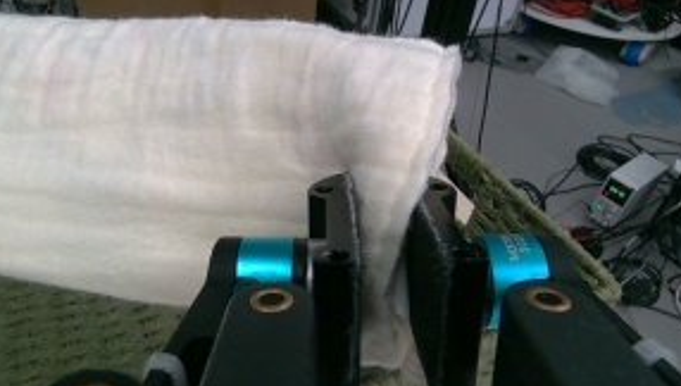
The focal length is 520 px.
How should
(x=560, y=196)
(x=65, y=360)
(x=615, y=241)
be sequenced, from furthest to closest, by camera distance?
(x=560, y=196), (x=615, y=241), (x=65, y=360)

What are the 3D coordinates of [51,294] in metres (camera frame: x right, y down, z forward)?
(-0.180, 0.063, 0.315)

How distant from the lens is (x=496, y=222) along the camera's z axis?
0.29 m

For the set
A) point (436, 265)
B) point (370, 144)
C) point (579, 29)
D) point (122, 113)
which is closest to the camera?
point (436, 265)

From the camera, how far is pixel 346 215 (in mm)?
88

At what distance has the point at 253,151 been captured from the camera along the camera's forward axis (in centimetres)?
12.5

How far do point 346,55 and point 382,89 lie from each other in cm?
1.4

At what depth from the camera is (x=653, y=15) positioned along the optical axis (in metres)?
2.46

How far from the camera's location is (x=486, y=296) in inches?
3.00

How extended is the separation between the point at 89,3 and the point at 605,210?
5.040ft

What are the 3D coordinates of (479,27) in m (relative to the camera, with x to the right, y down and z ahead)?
(0.579, -0.690, 2.184)

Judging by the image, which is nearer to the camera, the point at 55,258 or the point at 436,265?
the point at 436,265

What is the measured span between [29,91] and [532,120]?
2.02m

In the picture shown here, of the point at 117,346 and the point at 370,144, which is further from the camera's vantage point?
the point at 117,346

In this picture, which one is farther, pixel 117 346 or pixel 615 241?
pixel 615 241

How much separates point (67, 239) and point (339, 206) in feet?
0.31

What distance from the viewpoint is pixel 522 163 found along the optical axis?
174.7 centimetres

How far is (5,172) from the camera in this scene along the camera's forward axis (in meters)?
0.14

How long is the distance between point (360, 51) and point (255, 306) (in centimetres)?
6.5

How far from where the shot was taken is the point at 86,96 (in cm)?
13.3

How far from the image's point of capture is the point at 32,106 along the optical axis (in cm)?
13.6

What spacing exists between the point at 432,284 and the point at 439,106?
0.121 ft

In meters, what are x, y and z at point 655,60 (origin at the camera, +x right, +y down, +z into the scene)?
(1.510, -0.633, 2.524)
